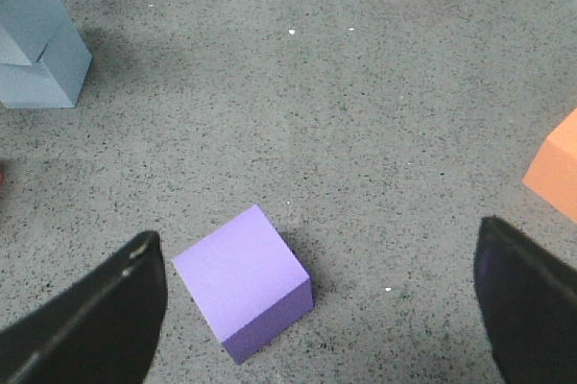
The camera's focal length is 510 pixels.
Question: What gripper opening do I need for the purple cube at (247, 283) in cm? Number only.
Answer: 6.0

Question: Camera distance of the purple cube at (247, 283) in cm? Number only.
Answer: 29.8

